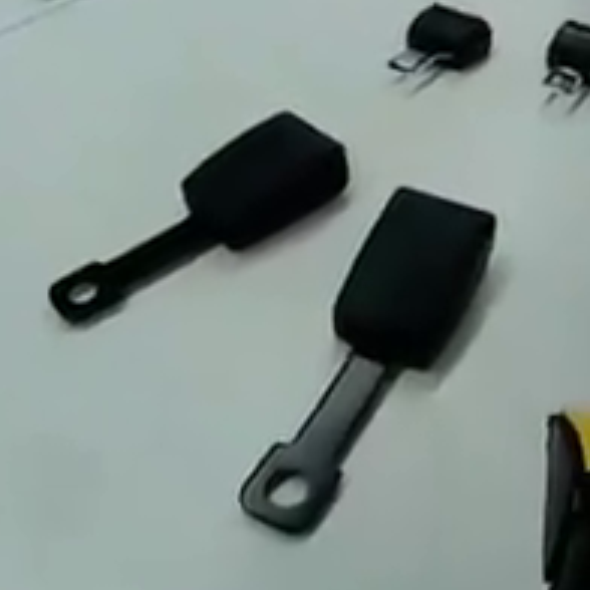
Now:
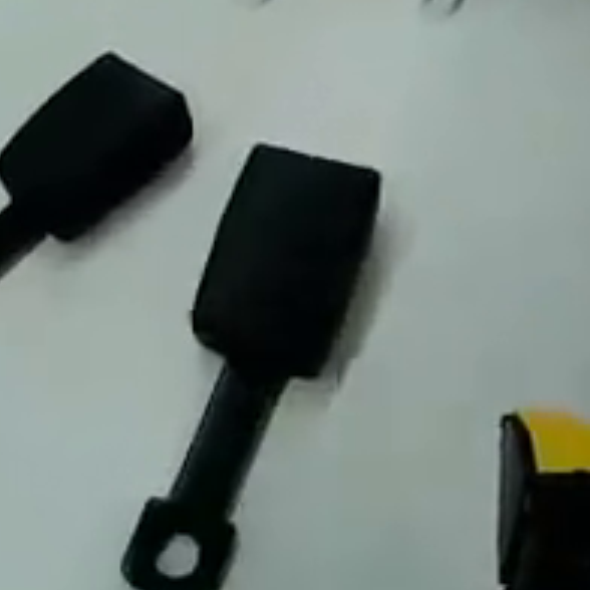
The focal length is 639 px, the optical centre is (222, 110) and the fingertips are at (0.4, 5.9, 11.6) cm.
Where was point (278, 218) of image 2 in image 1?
[410, 243]
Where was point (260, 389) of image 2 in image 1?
[379, 374]
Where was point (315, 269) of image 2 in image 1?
[436, 285]
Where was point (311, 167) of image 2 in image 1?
[441, 207]
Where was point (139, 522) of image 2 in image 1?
[261, 462]
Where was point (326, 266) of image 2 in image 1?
[446, 283]
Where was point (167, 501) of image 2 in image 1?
[288, 448]
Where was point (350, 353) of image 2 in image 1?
[457, 355]
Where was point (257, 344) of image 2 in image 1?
[381, 338]
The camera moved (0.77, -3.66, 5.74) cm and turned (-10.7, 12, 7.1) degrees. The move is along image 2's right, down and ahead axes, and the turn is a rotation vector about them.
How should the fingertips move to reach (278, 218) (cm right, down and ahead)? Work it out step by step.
In image 1: (410, 243)
Lens distortion: small
Corrected for the turn = (410, 243) rotated by (10.7, -12, -7.1) degrees = (276, 104)
Disparity in y = 104 - 218 = -114 px
Pixels from centre = 104 - 110 = -6 px
Depth = (focal length * move down - pixels from centre * move ahead) / disparity = (639 * (-3.66) - (-6) * 5.74) / (-114) = (-2338.74 - (-34.44)) / (-114) = -2304.3 / (-114) = 20.2 cm
Right of the camera = (x - centre x) * depth / focal length = (278 - 222) * 20.2 / 639 = 1.8 cm
Down from the camera = (y - centre y) * depth / focal length = (218 - 110) * 20.2 / 639 = 3.4 cm
Offset = (right, down, depth) - fingertips = (1.8, 3.4, 20.2) - (0.4, 5.9, 11.6) = (1.4, -2.5, 8.6) cm
Between the fingers? no
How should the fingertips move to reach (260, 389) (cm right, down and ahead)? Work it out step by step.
In image 1: (379, 374)
Lens distortion: noticeable, but triangulation still works here
Corrected for the turn = (379, 374) rotated by (10.7, -12, -7.1) degrees = (259, 226)
Disparity in y = 226 - 389 = -163 px
Pixels from centre = 226 - 110 = 116 px
Depth = (focal length * move down - pixels from centre * move ahead) / disparity = (639 * (-3.66) - 116 * 5.74) / (-163) = (-2338.74 - 665.84) / (-163) = -3004.58 / (-163) = 18.4 cm
Right of the camera: about 1.2 cm
Down from the camera: about 8.7 cm
Offset = (right, down, depth) - fingertips = (1.2, 8.7, 18.4) - (0.4, 5.9, 11.6) = (0.8, 2.8, 6.8) cm
Between the fingers? no
